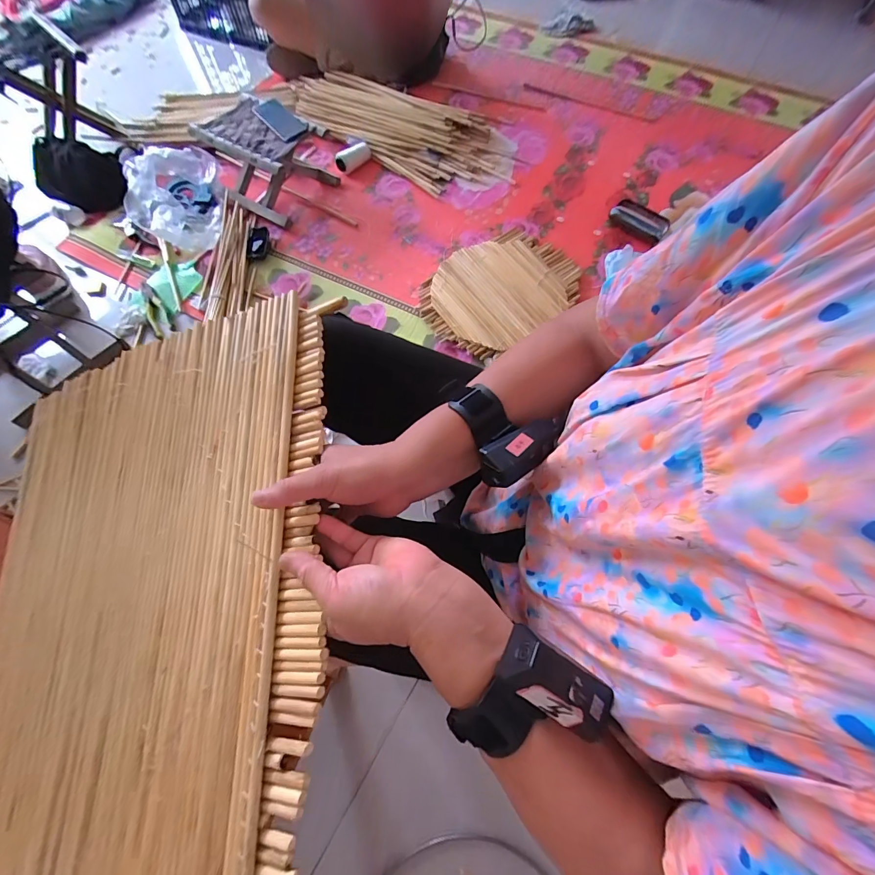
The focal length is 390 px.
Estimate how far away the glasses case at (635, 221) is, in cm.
110.5
